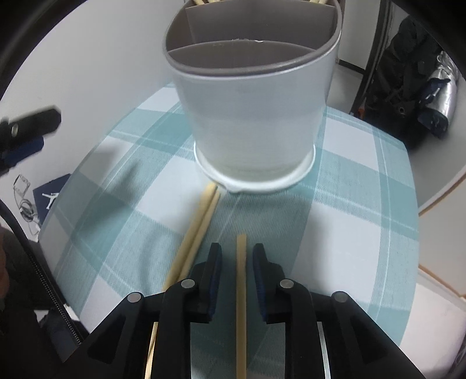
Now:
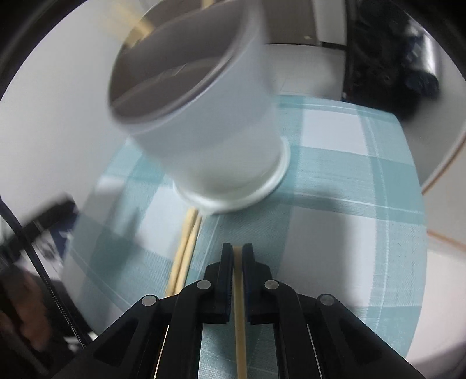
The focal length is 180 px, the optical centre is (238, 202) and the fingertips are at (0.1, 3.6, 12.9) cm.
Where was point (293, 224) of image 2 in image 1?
[311, 218]
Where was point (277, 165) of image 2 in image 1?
[302, 159]
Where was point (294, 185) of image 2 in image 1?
[315, 182]
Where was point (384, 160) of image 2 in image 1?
[391, 178]
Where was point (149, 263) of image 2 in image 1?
[151, 234]
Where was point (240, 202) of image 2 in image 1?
[264, 186]
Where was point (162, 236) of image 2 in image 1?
[170, 207]
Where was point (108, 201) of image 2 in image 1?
[110, 161]
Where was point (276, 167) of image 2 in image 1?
[301, 161]
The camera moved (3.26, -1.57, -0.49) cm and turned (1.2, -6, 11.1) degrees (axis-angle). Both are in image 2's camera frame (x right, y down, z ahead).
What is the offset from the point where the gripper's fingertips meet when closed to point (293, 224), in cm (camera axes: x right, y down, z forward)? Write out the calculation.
In image 1: (311, 218)
Lens distortion: too large to triangulate
Depth ≈ 13.6 cm
Right of the camera ≈ 4.3 cm
Down from the camera ≈ 1.8 cm
Offset = (right, down, depth) - fingertips = (4.3, 1.8, 13.6) - (0.1, 3.6, 12.9) = (4.2, -1.8, 0.7) cm
If I closed now, would that point be between the fingertips? maybe
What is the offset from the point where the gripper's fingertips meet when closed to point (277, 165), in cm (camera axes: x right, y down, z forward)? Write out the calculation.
In image 1: (302, 159)
Lens distortion: too large to triangulate
Depth ≈ 13.6 cm
Right of the camera = (x - centre x) × depth / focal length = (277 - 238) × 13.6 / 180 = 2.9 cm
Down from the camera = (y - centre y) × depth / focal length = (165 - 202) × 13.6 / 180 = -2.8 cm
Offset = (right, down, depth) - fingertips = (2.9, -2.8, 13.6) - (0.1, 3.6, 12.9) = (2.8, -6.4, 0.7) cm
If I closed now, would that point be between the fingertips? no
